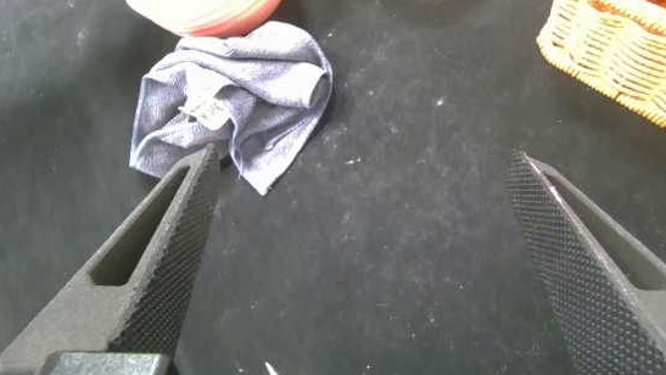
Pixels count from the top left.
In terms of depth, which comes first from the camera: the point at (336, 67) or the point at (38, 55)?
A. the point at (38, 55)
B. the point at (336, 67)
B
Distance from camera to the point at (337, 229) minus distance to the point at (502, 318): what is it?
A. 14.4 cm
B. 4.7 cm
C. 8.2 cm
B
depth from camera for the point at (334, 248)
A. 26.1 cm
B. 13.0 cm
A
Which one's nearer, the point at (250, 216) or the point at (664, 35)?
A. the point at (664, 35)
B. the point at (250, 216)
A
